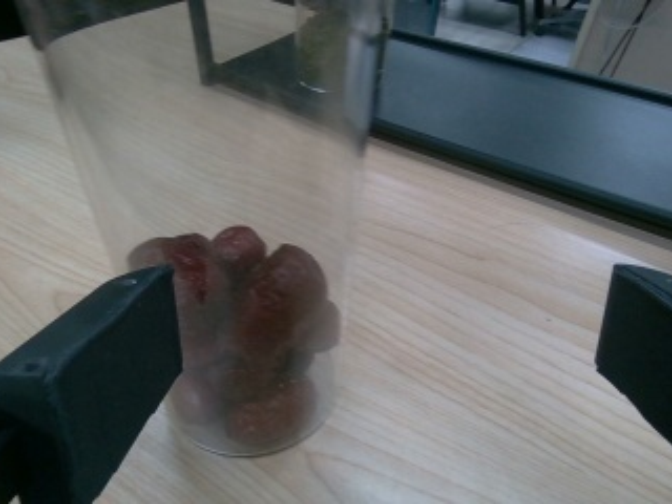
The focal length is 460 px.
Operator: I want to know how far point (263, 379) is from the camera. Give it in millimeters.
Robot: roughly 123 millimeters
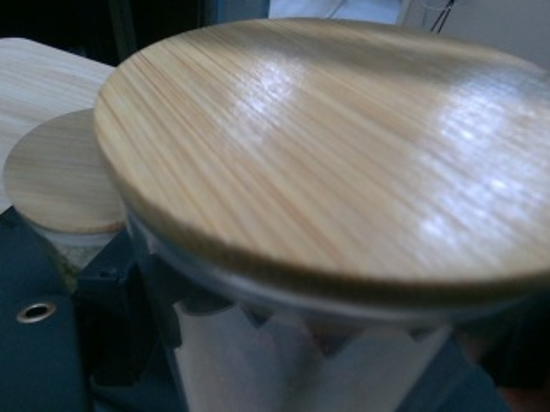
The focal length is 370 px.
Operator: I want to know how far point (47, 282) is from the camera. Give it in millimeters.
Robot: roughly 198 millimeters
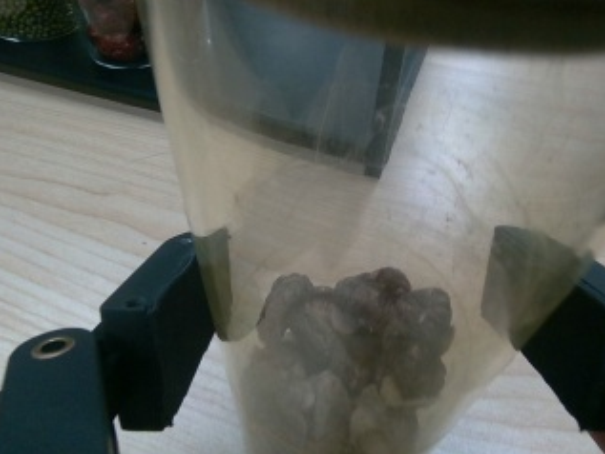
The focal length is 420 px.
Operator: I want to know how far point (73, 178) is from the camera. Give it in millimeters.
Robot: roughly 229 millimeters
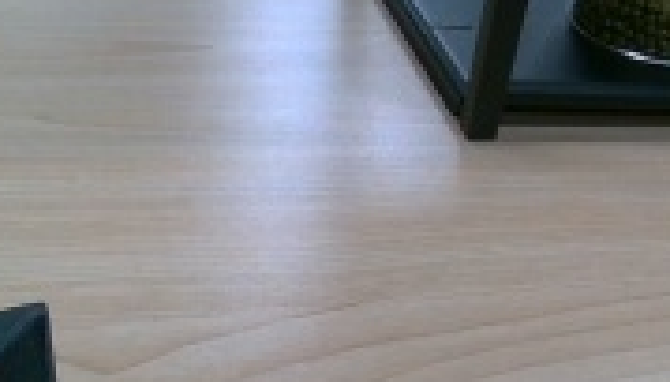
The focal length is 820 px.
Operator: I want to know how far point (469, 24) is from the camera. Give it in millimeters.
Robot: roughly 320 millimeters
